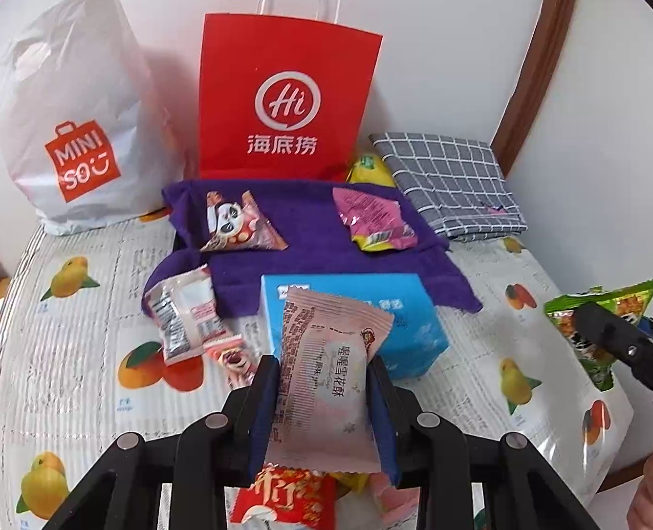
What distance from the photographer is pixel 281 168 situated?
1.369 feet

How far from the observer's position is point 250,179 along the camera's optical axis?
0.41 m

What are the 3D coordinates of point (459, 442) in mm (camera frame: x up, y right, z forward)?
(-46, 35, 63)

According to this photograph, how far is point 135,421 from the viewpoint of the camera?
18.4 centimetres

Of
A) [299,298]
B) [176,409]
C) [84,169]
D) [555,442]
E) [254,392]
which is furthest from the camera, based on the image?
[84,169]

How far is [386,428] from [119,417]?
22.9 centimetres

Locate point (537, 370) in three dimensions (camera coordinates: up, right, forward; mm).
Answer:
(-132, 280, 306)

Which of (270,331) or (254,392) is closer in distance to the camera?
(254,392)

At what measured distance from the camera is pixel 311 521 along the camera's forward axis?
0.14 m

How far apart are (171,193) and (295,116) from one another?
192 mm

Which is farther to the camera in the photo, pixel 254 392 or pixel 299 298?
pixel 299 298

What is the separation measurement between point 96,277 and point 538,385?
0.55m

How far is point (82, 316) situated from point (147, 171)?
19.3cm

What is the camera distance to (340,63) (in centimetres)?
32.6

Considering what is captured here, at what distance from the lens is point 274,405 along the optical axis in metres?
0.10

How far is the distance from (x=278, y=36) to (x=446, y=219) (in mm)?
358

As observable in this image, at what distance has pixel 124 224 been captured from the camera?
1.135 ft

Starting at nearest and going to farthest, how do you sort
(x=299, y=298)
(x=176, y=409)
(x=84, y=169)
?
(x=299, y=298) < (x=176, y=409) < (x=84, y=169)

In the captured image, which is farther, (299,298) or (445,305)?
(445,305)

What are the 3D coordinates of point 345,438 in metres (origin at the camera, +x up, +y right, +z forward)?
(-0.062, 0.007, 0.095)

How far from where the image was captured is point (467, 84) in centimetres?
51.6

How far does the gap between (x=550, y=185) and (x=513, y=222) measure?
0.612ft

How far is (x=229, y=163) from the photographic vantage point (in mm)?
388
